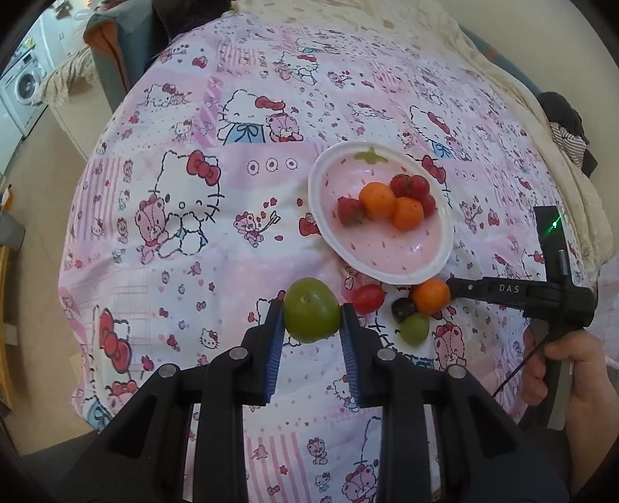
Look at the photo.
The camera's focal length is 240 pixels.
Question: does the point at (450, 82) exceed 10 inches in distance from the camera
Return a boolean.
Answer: True

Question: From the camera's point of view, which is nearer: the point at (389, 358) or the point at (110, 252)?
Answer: point at (389, 358)

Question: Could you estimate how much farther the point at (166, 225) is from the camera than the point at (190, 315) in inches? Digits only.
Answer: 1.2

